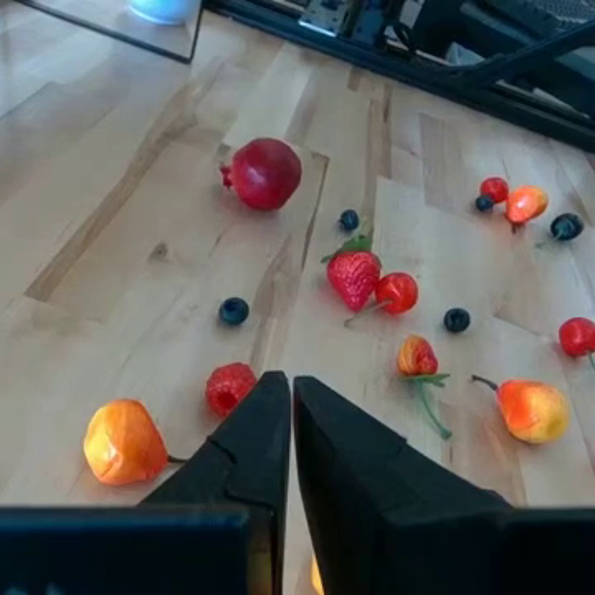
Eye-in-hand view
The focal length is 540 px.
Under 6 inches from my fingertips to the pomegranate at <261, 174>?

no

